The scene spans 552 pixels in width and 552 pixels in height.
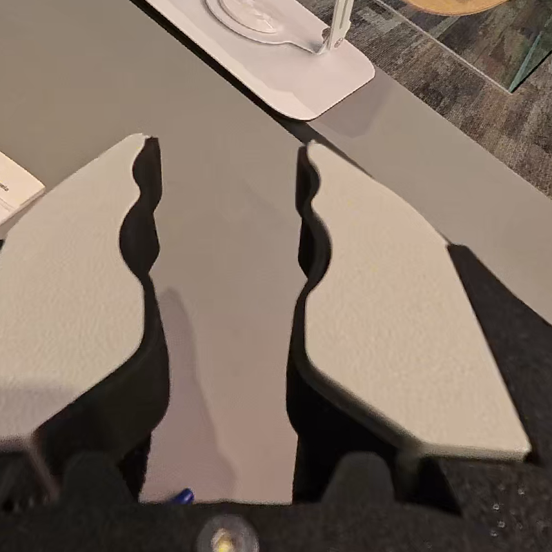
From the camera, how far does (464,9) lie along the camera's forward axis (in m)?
0.273

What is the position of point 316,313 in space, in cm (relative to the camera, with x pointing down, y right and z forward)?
(0.5, 0.5, 8.1)

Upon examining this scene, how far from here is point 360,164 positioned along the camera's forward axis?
0.386 meters

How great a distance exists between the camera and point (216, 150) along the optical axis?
32.3 centimetres

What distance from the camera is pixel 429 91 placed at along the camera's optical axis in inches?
84.88

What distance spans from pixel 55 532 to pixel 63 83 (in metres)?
0.302

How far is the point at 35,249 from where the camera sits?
86 millimetres

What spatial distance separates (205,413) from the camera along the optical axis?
0.236 m

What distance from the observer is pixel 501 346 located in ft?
0.262

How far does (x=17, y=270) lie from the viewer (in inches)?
3.21

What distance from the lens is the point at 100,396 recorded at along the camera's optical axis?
0.068m

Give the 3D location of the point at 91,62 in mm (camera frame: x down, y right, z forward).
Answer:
(-142, -123, 313)

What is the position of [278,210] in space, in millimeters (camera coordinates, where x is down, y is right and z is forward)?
(-44, -1, 321)
